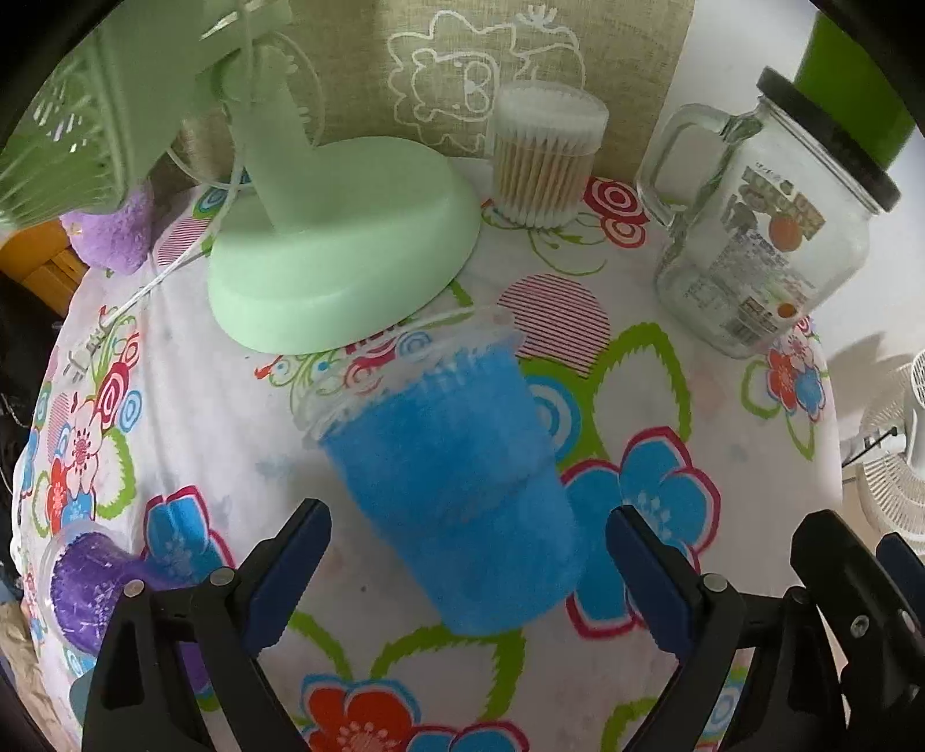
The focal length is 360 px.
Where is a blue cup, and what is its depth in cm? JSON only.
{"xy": [444, 453], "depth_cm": 8.0}
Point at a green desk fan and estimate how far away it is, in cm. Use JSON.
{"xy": [348, 233], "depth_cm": 15.5}
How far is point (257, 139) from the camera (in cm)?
10.0
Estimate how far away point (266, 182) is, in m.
0.127
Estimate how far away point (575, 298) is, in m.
0.167
